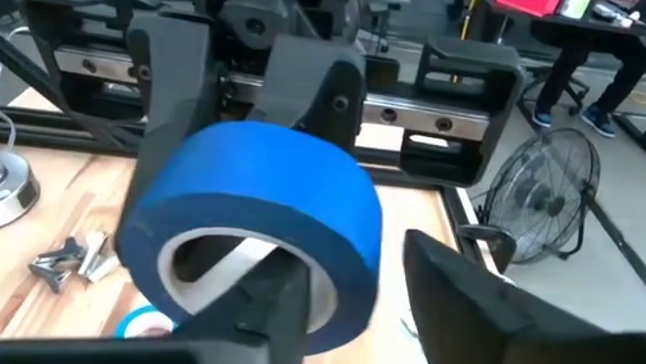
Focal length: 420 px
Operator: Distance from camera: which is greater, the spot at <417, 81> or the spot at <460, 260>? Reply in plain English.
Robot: In this photo, of the spot at <417, 81> and the spot at <460, 260>, the more distant one is the spot at <417, 81>.
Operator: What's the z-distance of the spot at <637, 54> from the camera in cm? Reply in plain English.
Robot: The camera is separated from the spot at <637, 54> by 247.8 centimetres.
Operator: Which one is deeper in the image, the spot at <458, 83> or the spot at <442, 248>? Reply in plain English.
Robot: For the spot at <442, 248> versus the spot at <458, 83>, the deeper object is the spot at <458, 83>.
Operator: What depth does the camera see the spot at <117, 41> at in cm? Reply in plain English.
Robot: Seen from the camera, the spot at <117, 41> lies at a depth of 16.5 centimetres.
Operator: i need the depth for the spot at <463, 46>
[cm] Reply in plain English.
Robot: The spot at <463, 46> is at a depth of 14.2 centimetres.
